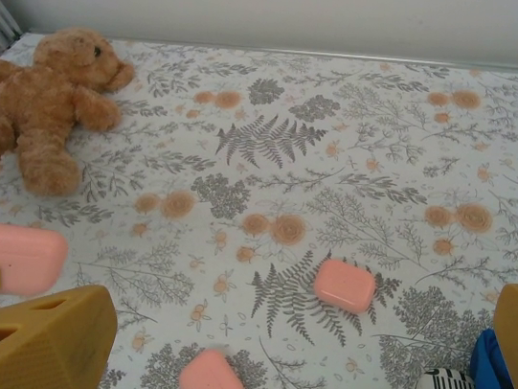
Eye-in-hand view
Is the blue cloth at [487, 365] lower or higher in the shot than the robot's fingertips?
lower
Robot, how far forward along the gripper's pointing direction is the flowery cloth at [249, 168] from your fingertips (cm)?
38.4 cm
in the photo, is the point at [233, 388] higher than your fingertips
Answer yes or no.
no
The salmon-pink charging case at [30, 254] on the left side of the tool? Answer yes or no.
yes
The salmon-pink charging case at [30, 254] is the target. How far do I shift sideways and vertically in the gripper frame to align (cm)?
left 17.5 cm / down 8.4 cm
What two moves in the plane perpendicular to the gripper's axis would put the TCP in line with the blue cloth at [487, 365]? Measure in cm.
right 15.1 cm / down 20.9 cm
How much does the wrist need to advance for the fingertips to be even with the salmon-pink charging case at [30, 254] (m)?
0.122 m
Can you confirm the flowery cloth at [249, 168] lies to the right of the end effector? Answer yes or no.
no
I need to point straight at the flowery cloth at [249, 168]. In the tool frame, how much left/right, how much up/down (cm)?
left 7.2 cm / down 15.2 cm
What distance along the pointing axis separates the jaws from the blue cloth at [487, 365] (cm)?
13.4 cm
